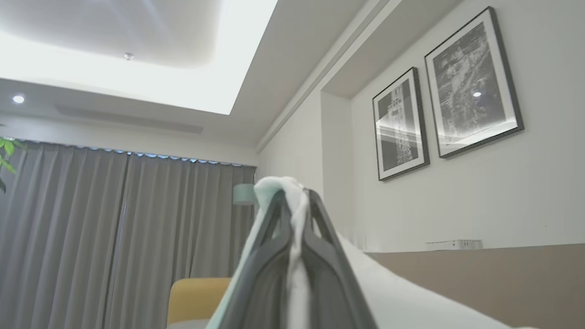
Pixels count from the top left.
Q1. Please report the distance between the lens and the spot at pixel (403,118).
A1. 182.9 centimetres

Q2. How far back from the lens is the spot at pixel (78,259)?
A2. 308.5 centimetres

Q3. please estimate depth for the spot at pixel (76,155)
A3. 337.2 centimetres

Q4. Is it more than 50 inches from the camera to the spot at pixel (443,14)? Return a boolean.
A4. true

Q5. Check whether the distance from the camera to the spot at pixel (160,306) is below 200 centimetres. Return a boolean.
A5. false

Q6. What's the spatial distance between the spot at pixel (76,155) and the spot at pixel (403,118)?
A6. 347.7 centimetres

